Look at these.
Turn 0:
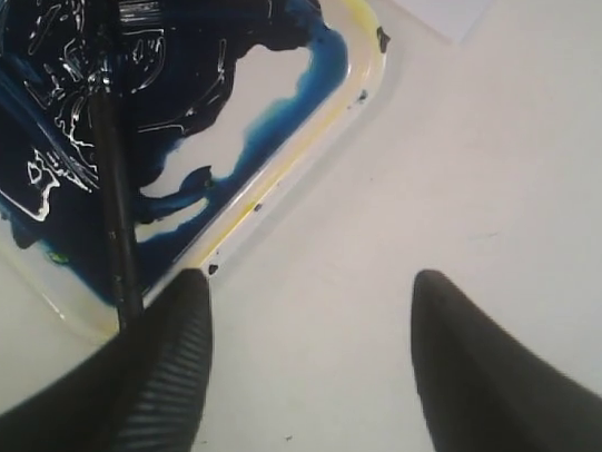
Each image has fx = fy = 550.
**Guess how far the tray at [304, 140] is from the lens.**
Roughly 25.1 centimeters

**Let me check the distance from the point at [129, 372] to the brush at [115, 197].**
Roughly 17.1 centimeters

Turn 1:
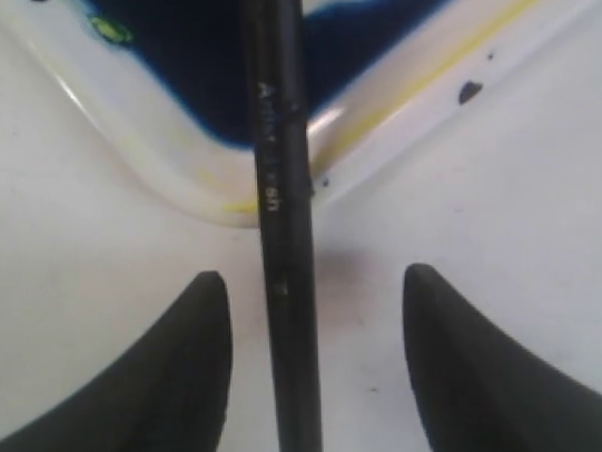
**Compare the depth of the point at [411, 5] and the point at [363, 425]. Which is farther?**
The point at [363, 425]

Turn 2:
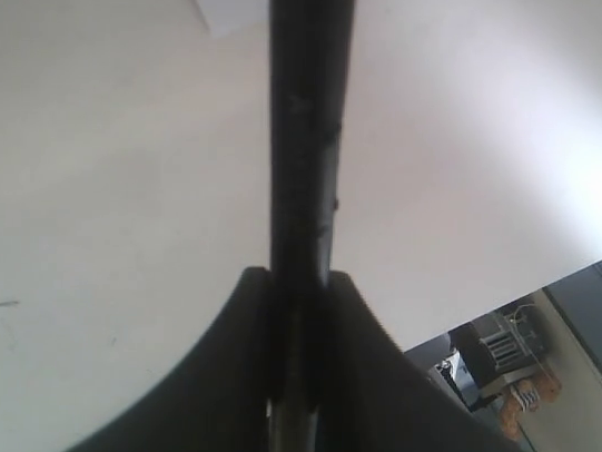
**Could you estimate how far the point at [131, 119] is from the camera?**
Roughly 14.5 centimeters

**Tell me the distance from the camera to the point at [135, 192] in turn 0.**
Roughly 25.8 centimeters

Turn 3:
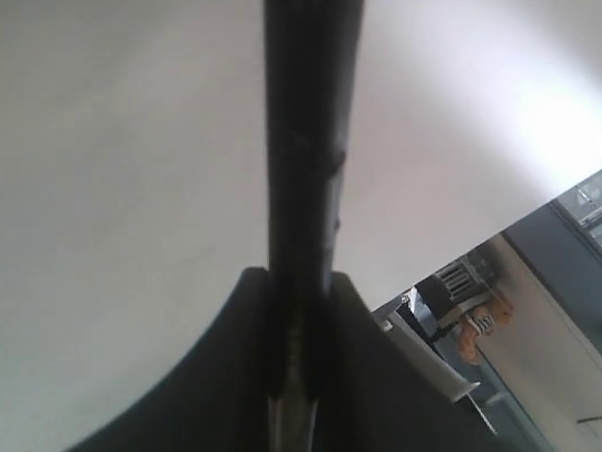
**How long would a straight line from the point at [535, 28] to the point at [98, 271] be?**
Roughly 17.0 centimeters

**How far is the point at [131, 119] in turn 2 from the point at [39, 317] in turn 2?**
Roughly 8.8 centimeters

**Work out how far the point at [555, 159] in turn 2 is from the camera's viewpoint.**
Roughly 26.2 centimeters

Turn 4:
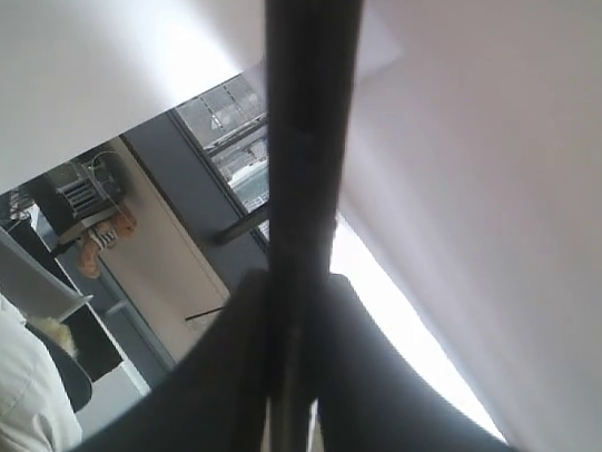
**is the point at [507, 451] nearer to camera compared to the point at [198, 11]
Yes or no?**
Yes

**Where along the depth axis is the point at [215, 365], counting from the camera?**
Roughly 8.3 centimeters

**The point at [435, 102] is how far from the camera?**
Roughly 44.4 centimeters

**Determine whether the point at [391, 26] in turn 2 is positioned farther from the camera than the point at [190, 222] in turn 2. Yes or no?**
No

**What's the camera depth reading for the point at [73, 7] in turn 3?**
Roughly 9.8 centimeters

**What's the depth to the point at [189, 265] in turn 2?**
Roughly 20.5 centimeters

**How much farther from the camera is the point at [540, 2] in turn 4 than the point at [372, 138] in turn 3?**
12.7 centimeters

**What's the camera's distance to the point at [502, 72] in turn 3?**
Roughly 20.7 centimeters

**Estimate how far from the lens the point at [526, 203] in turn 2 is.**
Roughly 28.6 centimeters

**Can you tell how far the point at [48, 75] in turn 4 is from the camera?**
Roughly 23.2 centimeters

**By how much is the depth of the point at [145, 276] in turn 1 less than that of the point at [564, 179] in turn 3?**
21.9 centimeters

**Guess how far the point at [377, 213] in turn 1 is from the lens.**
Roughly 14.0 centimeters

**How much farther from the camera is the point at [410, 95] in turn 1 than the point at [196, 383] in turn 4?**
4.8 centimeters

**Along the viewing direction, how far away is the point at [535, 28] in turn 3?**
Roughly 19.5 centimeters

